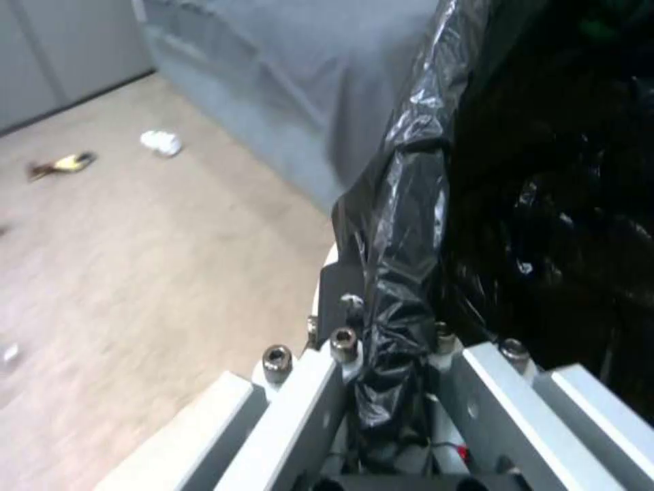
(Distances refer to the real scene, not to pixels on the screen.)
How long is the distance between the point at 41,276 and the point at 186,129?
53.1 cm

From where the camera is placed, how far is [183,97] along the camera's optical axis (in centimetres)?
126.8

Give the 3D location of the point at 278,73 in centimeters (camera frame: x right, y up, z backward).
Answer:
(-9.0, 23.9, -60.9)

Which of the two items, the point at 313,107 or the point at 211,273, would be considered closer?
the point at 313,107

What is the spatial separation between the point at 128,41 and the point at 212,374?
1437 mm

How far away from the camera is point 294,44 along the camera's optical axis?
55.7 centimetres

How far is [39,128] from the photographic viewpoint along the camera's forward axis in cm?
126.5

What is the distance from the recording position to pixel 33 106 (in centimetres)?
132.6

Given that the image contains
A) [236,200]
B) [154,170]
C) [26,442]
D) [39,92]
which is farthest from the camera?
[39,92]

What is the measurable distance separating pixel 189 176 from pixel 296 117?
0.40 metres

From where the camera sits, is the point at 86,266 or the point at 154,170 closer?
the point at 86,266

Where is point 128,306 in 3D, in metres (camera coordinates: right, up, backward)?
(-0.365, -0.079, -0.612)

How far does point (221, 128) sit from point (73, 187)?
433mm

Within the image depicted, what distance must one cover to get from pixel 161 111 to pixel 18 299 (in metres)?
0.70

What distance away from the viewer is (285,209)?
74.9 cm

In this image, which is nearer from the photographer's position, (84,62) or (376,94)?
(376,94)

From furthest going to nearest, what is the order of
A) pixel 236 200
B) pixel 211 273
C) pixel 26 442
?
pixel 236 200 → pixel 211 273 → pixel 26 442

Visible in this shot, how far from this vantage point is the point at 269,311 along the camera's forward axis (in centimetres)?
56.9

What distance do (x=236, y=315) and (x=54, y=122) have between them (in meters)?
1.23

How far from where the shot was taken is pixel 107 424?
1.534 ft

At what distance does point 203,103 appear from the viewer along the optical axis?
3.646 feet

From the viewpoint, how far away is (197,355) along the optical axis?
0.53 m

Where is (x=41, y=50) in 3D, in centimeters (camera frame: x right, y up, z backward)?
(-111.6, 58.2, -130.8)
